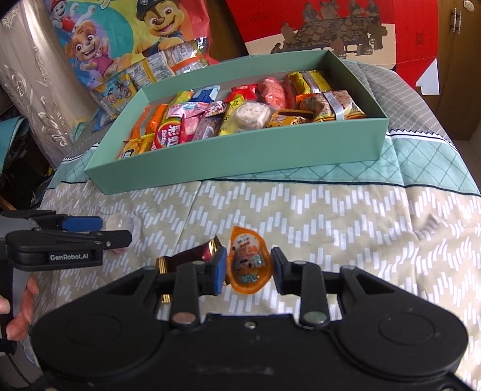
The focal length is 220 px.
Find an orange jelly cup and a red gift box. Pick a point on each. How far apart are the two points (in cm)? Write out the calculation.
Orange jelly cup: at (247, 265), depth ≈ 13.5 cm
Red gift box: at (345, 30), depth ≈ 34.9 cm
Difference across the image ≈ 45.7 cm
Depth difference = 34.9 - 13.5 = 21.4 cm
Distance = √(difference across the image² + depth difference²) = √(45.7² + 21.4²) = 50.5 cm
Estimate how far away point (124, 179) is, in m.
0.264
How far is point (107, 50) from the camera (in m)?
0.344
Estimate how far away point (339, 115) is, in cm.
21.8
